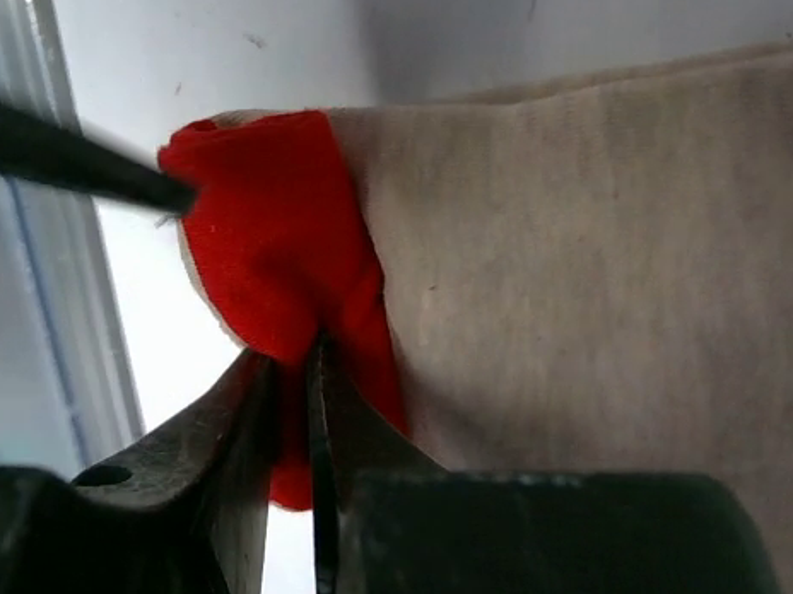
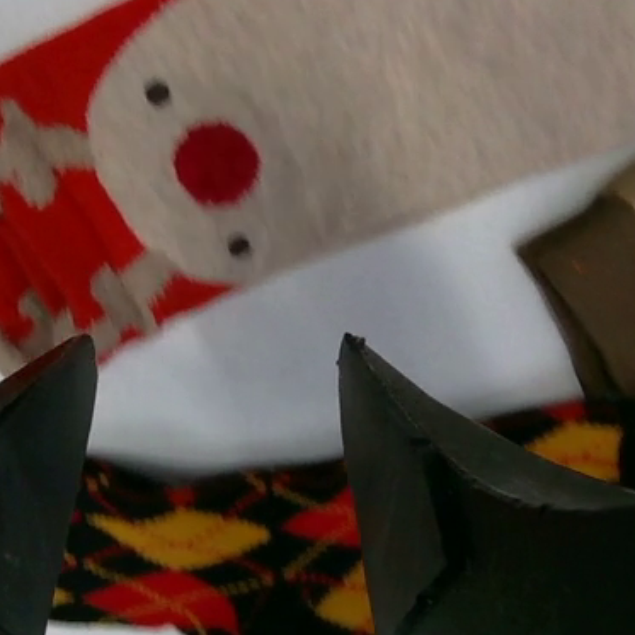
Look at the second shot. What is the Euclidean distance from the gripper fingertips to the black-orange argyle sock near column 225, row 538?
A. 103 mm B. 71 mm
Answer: A. 103 mm
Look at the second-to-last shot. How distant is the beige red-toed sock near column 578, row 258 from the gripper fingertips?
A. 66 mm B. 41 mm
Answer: A. 66 mm
